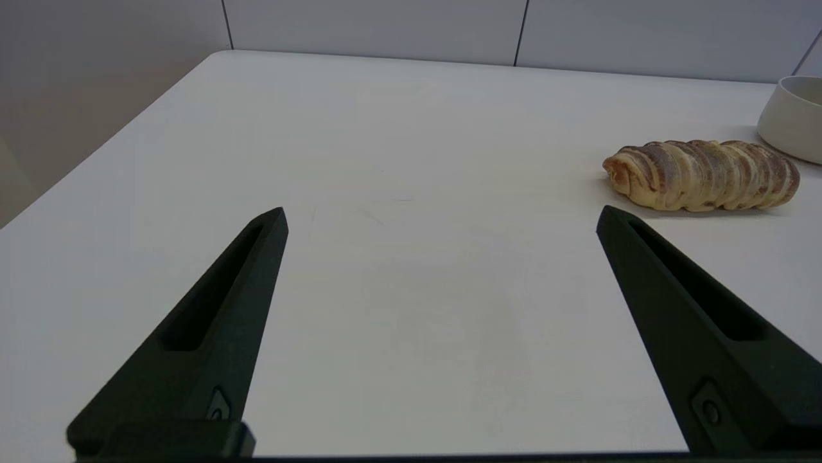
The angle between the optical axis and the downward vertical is 50°.
